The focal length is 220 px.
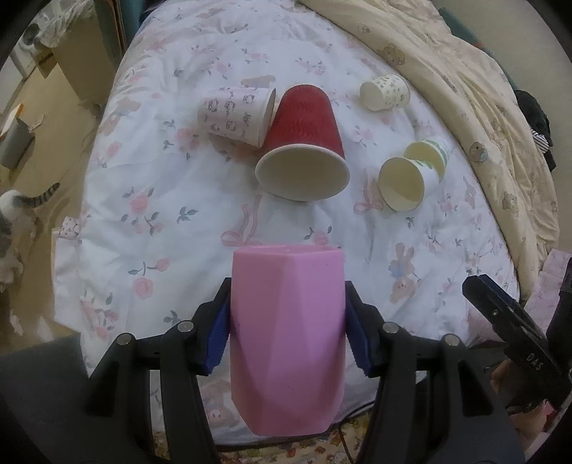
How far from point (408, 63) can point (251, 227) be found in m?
0.485

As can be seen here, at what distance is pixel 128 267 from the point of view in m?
0.171

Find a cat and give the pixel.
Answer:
(11, 214)

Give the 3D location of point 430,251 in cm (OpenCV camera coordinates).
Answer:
(21.6, 3.3, 28.1)

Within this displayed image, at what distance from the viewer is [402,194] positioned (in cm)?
25.3

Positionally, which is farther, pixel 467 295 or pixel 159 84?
pixel 159 84

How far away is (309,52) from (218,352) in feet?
1.487

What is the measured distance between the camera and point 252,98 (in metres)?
0.183

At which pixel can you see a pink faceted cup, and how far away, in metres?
[288, 339], 0.076 metres

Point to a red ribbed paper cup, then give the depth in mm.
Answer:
(304,143), 164 mm

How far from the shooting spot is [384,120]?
1.055 ft

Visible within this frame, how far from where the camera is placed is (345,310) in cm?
9.5

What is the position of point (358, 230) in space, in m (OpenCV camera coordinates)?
(0.086, 0.002, 0.257)

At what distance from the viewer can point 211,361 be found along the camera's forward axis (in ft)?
0.221

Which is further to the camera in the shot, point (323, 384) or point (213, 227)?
point (213, 227)

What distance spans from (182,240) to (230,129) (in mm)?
119

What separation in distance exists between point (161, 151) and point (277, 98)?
169mm

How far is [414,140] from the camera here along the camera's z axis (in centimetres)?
32.9

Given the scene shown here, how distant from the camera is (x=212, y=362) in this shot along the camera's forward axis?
68 mm

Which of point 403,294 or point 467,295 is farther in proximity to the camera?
point 403,294
